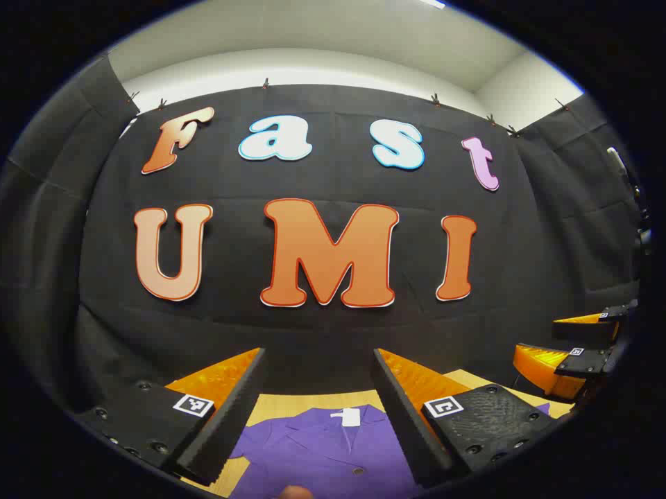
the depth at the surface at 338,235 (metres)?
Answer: It's about 0.60 m away.
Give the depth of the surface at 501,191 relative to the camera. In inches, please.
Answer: It's 27 in away.
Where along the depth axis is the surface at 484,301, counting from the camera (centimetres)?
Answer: Maybe 65 cm.
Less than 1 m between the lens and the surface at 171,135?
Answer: Yes
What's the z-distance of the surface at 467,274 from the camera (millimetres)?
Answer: The camera is 643 mm from the surface at 467,274.
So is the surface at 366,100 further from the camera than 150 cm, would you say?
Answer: No
